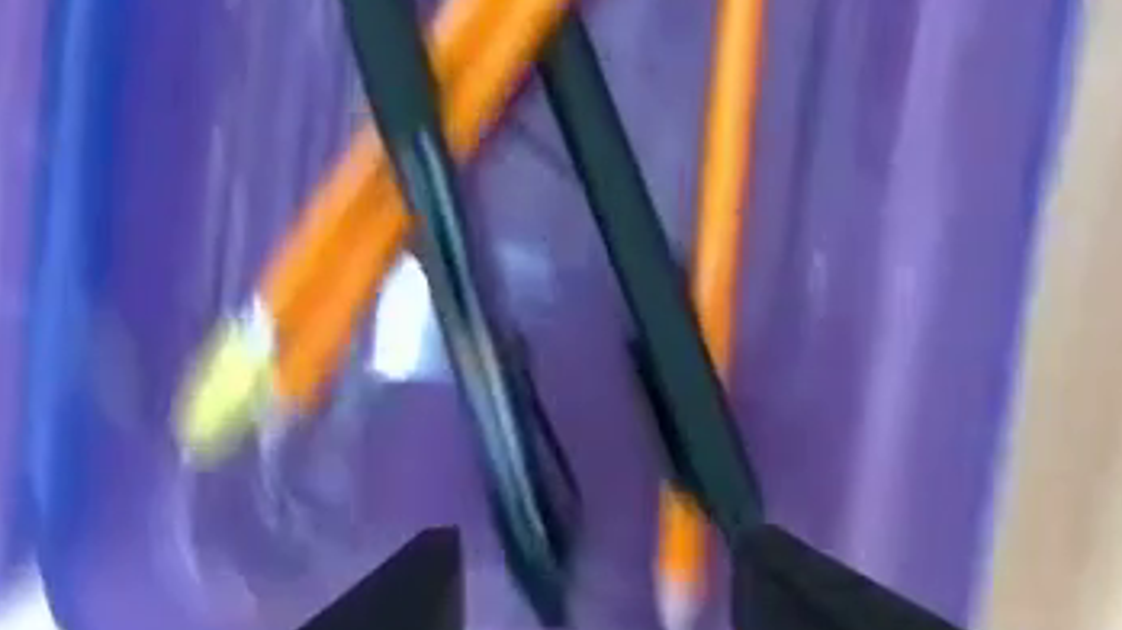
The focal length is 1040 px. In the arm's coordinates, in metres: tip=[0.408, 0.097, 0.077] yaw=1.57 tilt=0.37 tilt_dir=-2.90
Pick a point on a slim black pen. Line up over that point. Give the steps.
Slim black pen: pixel (528, 477)
Where the gripper would land: (609, 501)
Gap right in the image ≈ -0.013 m
Gap up in the image ≈ 0.005 m
Image right, in the arm's axes = (cos(yaw), sin(yaw)) = (cos(1.57), sin(1.57)) = (0.001, 1.000)
Image up, in the arm's axes = (-sin(yaw), cos(yaw)) = (-1.000, 0.001)
Move = gap right × image right + gap up × image up = -0.013 × (0.001, 1.000) + 0.005 × (-1.000, 0.001) = (-0.005, -0.013) m
New position = tip + move = (0.408, 0.097) + (-0.005, -0.013) = (0.403, 0.084) m
Distance to move = √((-0.005)² + (-0.013)²) = 0.014 m
Lined up before the move (within 0.02 m)? 0.014 < 0.02, so yes
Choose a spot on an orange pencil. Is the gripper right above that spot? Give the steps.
Orange pencil: pixel (686, 512)
Where the gripper would land: (609, 501)
Gap right in the image ≈ 0.014 m
Gap up in the image ≈ -0.001 m
Image right, in the arm's axes = (cos(yaw), sin(yaw)) = (cos(1.57), sin(1.57)) = (0.001, 1.000)
Image up, in the arm's axes = (-sin(yaw), cos(yaw)) = (-1.000, 0.001)
Move = gap right × image right + gap up × image up = 0.014 × (0.001, 1.000) + (-0.001) × (-1.000, 0.001) = (0.001, 0.014) m
New position = tip + move = (0.408, 0.097) + (0.001, 0.014) = (0.409, 0.111) m
Distance to move = √(0.001² + 0.014²) = 0.014 m
Lined up (within 0.02 m)? 0.014 < 0.02, so yes
